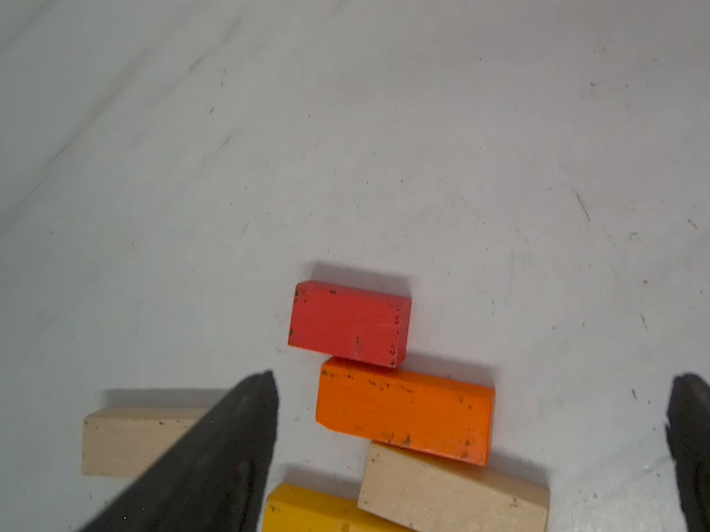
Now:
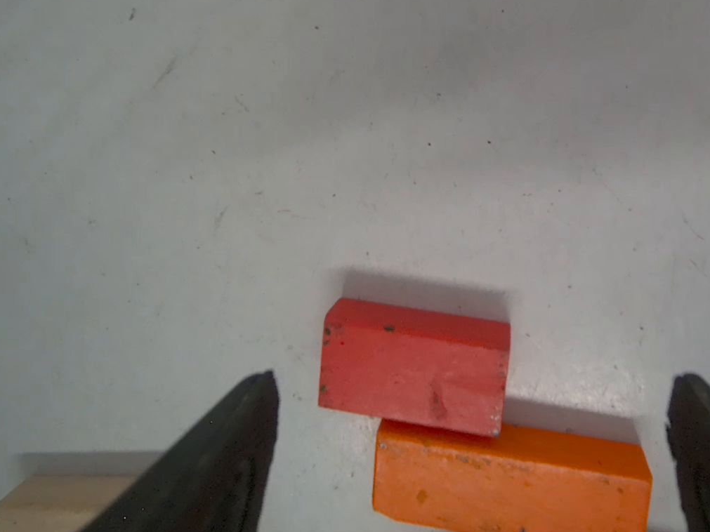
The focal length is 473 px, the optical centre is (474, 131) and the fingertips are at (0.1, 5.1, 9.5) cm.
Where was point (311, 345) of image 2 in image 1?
[287, 309]
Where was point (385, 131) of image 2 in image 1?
[342, 175]
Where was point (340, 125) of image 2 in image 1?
[317, 172]
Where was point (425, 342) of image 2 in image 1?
[357, 307]
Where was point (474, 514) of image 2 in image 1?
[378, 424]
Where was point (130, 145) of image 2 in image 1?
[200, 185]
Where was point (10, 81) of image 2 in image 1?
[141, 148]
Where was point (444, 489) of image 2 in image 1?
[361, 405]
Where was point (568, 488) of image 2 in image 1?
[436, 405]
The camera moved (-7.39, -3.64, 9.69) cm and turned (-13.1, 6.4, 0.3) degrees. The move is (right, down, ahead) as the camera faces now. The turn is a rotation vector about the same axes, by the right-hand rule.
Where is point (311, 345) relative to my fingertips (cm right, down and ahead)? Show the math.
Match in image 1: (287, 309)
Lens distortion: small
Without the rotation = (287, 309) rotated by (13.1, -6.4, -0.3) degrees = (237, 200)
Parallax in y = 200 − 345 = -145 px
Pixels from centre = 200 − 131 = 69 px
Depth = (focal length × move down − pixels from centre × move ahead) / parallax = (473 × (-3.64) − 69 × 9.69) / (-145) = (-1721.72 − 668.61) / (-145) = -2390.33 / (-145) = 16.5 cm
Right of the camera ≈ -5.7 cm
Down from the camera ≈ 7.0 cm
From the fingertips = (right, down, depth) − fingertips = (-5.7, 7.0, 16.5) − (0.1, 5.1, 9.5) = (-5.8, 1.9, 7.0) cm
Between the fingers? no
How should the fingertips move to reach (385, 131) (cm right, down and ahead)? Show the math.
Match in image 1: (342, 175)
Lens distortion: small
Without the rotation = (342, 175) rotated by (13.1, -6.4, -0.3) degrees = (282, 67)
Parallax in x = 282 − 385 = -103 px
Pixels from centre = 282 − 474 = -192 px
Depth = (focal length × move right − pixels from centre × move ahead) / parallax = (473 × (-7.39) − (-192) × 9.69) / (-103) = (-3495.47 − (-1860.48)) / (-103) = -1634.99 / (-103) = 15.9 cm
Right of the camera = (x − centre x) × depth / focal length = (385 − 474) × 15.9 / 473 = -3.0 cm
Down from the camera = (y − centre y) × depth / focal length = (131 − 131) × 15.9 / 473 = 0.0 cm
From the fingertips = (right, down, depth) − fingertips = (-3.0, 0.0, 15.9) − (0.1, 5.1, 9.5) = (-3.1, -5.1, 6.4) cm
Between the fingers? no
